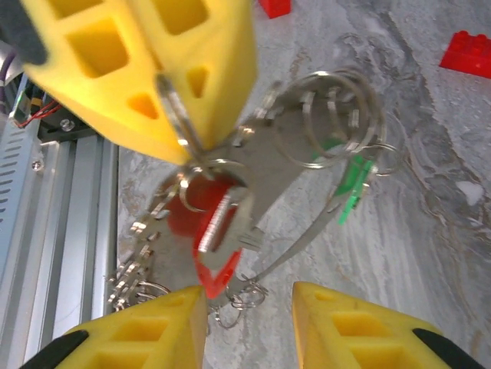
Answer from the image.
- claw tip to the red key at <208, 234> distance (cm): 3
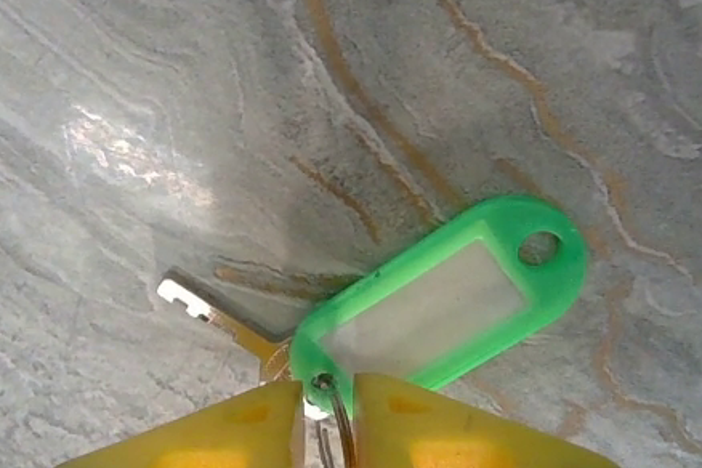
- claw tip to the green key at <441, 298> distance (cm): 2
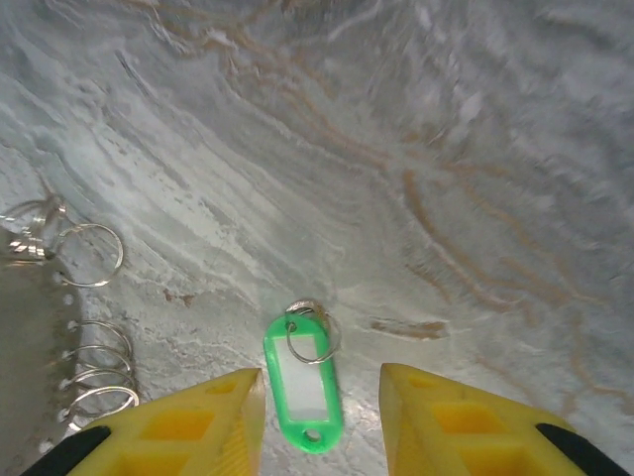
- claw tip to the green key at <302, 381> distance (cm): 4
